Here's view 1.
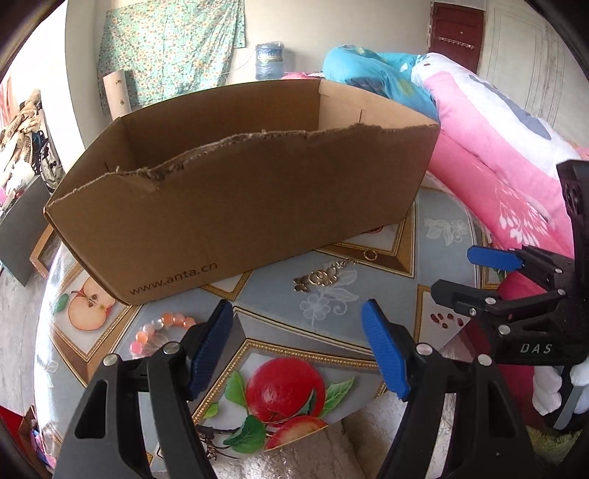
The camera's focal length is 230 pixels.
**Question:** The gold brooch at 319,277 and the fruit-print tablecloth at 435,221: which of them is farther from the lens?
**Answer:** The fruit-print tablecloth

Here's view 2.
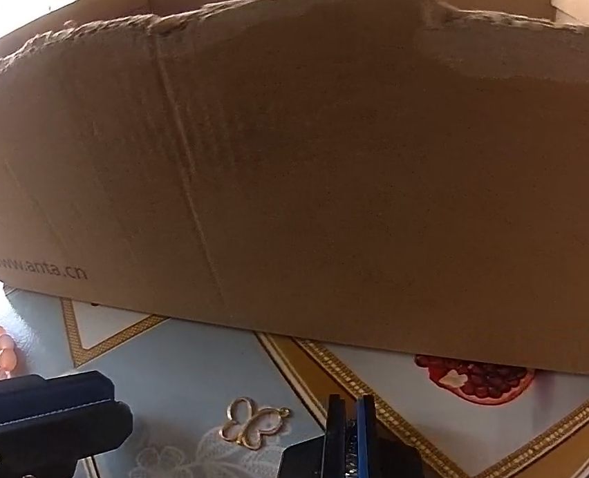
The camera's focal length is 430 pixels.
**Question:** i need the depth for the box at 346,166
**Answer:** Roughly 0.091 m

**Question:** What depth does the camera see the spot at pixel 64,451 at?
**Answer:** Roughly 0.094 m

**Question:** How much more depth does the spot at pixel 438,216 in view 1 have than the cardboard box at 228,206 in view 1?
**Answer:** Roughly 0.095 m

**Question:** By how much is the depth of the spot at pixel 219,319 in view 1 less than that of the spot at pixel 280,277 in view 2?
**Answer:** 0.026 m

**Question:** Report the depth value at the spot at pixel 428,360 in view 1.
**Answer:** Roughly 0.063 m

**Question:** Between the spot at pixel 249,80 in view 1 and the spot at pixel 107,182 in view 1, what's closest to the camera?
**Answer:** The spot at pixel 107,182 in view 1

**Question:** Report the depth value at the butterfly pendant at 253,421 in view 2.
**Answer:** Roughly 0.124 m

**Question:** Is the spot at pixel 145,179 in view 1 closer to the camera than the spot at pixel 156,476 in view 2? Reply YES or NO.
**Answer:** YES

